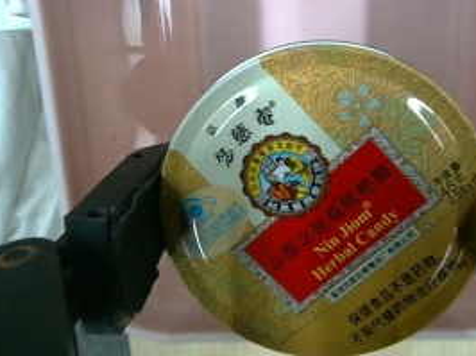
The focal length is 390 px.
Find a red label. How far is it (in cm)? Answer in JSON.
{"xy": [310, 244], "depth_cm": 7.6}
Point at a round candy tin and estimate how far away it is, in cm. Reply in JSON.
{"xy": [326, 176], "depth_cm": 7.3}
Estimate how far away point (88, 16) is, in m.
0.208
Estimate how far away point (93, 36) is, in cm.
21.1
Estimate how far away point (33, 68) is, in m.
0.223
